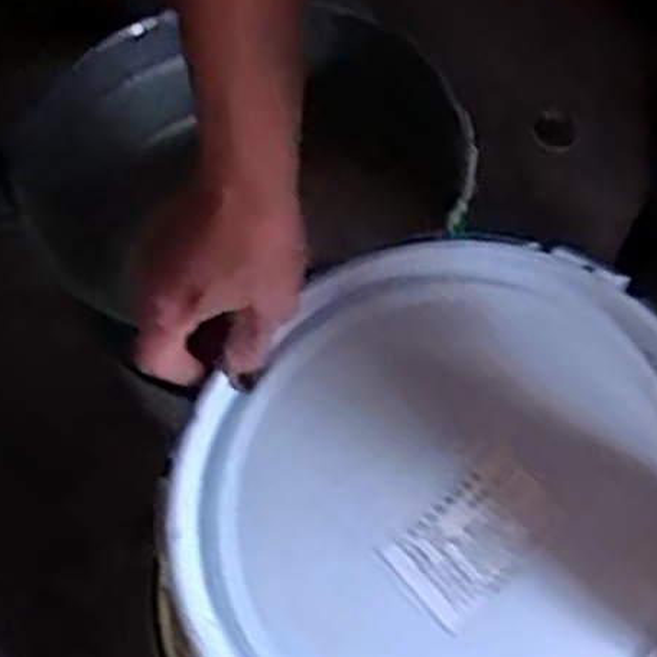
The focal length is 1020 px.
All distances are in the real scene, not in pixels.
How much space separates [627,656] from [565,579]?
0.051 metres

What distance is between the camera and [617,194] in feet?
3.682

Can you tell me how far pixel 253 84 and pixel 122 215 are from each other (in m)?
0.442

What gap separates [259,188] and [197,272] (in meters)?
0.052

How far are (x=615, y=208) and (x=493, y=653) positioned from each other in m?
0.745

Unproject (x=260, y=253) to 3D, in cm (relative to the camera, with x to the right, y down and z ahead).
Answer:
(-2.9, -3.4, 48.5)

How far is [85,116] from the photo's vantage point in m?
0.782

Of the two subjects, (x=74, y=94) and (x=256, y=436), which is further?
(x=74, y=94)

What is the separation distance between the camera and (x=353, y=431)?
548 millimetres

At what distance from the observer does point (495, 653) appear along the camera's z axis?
501 mm

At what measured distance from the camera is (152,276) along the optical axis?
89.7cm

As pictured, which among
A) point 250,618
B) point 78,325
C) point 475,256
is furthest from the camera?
point 78,325

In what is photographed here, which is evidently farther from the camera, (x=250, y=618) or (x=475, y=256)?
(x=475, y=256)

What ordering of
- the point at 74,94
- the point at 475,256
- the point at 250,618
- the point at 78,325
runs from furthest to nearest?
1. the point at 78,325
2. the point at 74,94
3. the point at 475,256
4. the point at 250,618

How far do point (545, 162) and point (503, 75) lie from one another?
4.52 inches

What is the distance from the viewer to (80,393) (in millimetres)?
1001

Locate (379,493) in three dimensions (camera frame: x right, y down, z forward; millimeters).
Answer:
(27, 87, 534)

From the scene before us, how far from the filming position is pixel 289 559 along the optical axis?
0.524 metres

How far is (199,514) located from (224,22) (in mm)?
246

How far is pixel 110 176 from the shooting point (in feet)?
2.716

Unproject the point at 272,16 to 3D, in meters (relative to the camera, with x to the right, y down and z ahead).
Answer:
(-0.020, -0.121, 0.414)

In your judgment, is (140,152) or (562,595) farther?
(140,152)

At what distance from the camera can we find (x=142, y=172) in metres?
0.849
